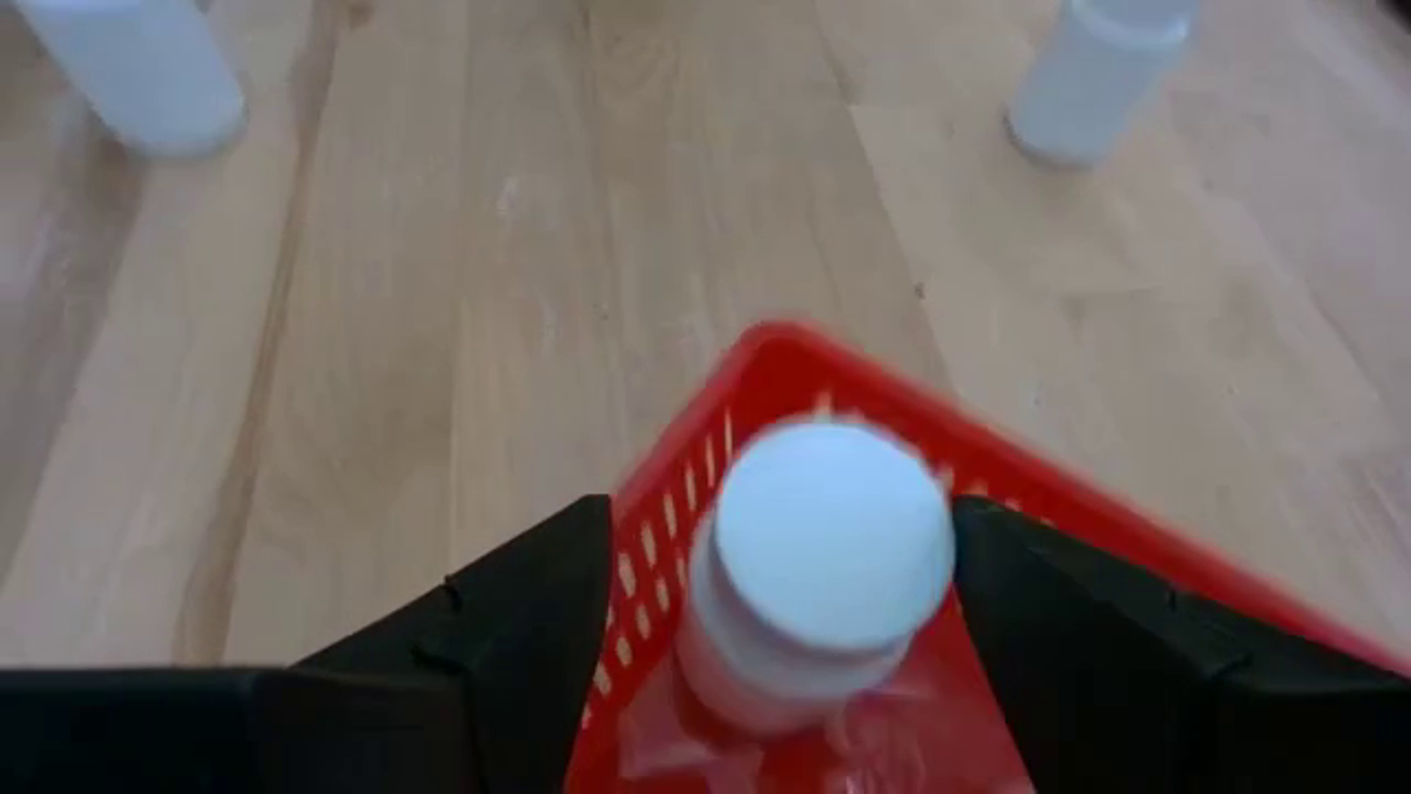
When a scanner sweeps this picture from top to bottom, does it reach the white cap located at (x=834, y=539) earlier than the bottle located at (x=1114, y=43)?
no
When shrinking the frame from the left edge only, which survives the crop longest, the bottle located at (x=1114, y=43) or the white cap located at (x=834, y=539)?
the bottle
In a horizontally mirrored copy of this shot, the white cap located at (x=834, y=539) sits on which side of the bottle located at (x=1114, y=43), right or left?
right
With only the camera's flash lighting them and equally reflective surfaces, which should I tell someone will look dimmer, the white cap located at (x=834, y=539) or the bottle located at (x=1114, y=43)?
the bottle
